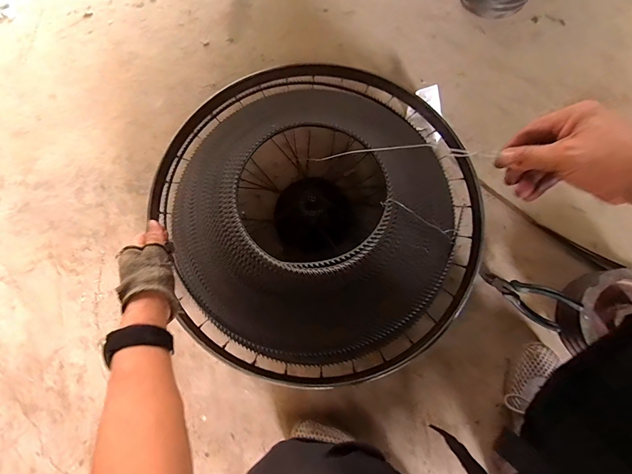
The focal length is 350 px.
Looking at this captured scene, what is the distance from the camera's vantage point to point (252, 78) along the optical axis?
0.71 m

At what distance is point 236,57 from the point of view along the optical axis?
2.633 ft

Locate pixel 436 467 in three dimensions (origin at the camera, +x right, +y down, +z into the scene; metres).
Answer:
(0.208, 0.401, 0.622)

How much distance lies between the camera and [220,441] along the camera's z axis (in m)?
0.63

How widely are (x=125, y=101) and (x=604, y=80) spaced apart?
3.492 ft

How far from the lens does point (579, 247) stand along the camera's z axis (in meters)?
0.71

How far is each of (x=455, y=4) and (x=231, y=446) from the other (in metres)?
1.07

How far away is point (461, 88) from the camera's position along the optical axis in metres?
0.78

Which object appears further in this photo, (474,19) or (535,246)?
(474,19)

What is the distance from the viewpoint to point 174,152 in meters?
0.68

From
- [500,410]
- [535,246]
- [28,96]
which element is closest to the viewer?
[500,410]

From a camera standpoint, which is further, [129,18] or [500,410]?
[129,18]

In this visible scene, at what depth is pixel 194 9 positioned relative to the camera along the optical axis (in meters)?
0.83

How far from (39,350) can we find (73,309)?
97 mm

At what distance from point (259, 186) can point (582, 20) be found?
83.8cm

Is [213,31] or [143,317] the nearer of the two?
[143,317]

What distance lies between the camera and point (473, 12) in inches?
32.39

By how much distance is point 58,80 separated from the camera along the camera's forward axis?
0.79m

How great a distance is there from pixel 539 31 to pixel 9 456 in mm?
1406

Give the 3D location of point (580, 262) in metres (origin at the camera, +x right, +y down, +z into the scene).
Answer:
(0.519, 0.049, 0.701)

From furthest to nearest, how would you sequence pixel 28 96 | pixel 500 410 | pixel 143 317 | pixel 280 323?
pixel 28 96
pixel 500 410
pixel 280 323
pixel 143 317

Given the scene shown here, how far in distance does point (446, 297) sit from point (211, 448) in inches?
19.76

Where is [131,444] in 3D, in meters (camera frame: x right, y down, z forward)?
(-0.157, 0.175, 0.293)
